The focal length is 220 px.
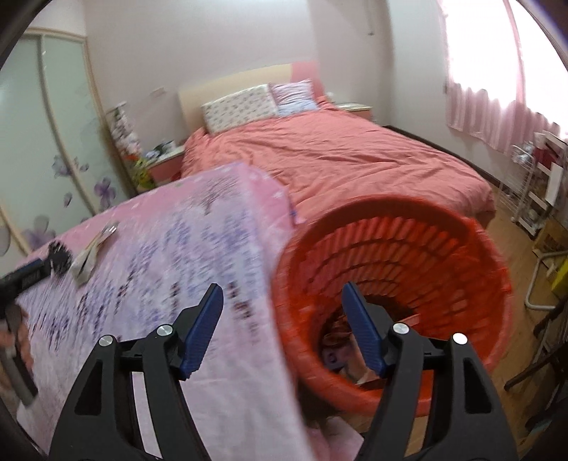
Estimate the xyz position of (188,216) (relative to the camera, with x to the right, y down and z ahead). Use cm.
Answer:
(-15.2, -2.2, 32.6)

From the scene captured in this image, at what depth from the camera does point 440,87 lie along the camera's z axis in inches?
61.63

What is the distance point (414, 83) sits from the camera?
1875 millimetres

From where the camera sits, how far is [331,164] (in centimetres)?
99.2

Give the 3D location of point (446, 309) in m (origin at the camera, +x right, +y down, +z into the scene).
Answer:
(0.263, 0.127, 0.267)

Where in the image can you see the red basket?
(489,283)

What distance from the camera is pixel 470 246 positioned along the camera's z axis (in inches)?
8.39

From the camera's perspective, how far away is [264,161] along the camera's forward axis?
112.4 centimetres

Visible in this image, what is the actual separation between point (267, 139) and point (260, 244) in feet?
4.352

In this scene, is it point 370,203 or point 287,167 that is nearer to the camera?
point 370,203

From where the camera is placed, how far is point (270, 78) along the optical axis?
185.7cm

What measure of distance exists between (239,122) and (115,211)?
1.707 m

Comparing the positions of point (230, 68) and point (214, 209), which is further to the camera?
point (230, 68)

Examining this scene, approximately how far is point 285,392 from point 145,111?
99.70 inches

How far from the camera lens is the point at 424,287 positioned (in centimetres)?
32.0

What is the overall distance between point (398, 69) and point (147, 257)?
319.1cm

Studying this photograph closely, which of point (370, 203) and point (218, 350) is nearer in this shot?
point (218, 350)

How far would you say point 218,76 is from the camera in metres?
1.758
